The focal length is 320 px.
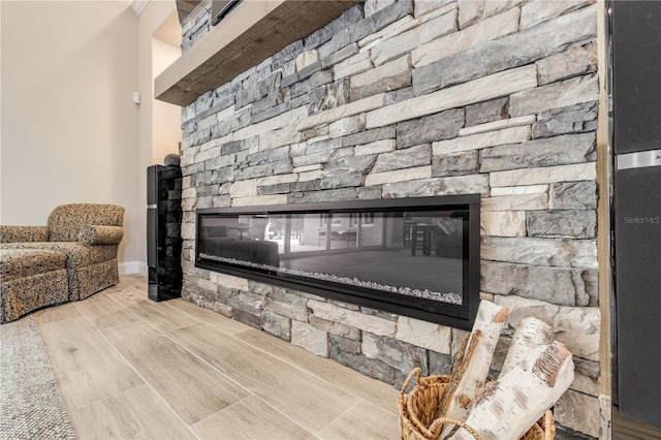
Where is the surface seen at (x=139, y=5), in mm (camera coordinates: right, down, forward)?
(-2174, -2445, 3613)

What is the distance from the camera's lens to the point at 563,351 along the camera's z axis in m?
0.73

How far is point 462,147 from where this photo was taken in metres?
1.11

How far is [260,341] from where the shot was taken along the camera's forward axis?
1.74m

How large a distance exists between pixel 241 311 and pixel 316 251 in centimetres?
80

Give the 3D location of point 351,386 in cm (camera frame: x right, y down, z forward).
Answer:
(9, 68, 128)

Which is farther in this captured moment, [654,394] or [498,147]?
[498,147]

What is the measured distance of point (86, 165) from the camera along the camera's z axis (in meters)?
3.44

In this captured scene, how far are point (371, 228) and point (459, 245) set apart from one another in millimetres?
381

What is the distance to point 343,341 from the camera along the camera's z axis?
4.77 feet

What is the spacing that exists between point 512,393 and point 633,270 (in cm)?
36

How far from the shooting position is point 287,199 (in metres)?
1.74

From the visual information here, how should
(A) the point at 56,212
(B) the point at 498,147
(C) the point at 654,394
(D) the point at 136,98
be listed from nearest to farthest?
(C) the point at 654,394 → (B) the point at 498,147 → (A) the point at 56,212 → (D) the point at 136,98

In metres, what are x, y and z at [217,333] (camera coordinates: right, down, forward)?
(-0.66, 0.66, 1.85)

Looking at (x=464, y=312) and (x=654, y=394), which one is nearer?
(x=654, y=394)

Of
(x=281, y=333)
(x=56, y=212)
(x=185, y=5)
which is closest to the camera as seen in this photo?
(x=281, y=333)

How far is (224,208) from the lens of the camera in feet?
6.99

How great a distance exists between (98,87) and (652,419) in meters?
4.69

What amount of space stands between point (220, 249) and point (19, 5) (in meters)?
3.27

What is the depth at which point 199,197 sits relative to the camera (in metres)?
2.45

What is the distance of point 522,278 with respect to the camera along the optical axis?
990 millimetres

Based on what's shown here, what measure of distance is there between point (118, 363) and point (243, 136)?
1396mm

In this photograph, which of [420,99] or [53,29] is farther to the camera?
[53,29]
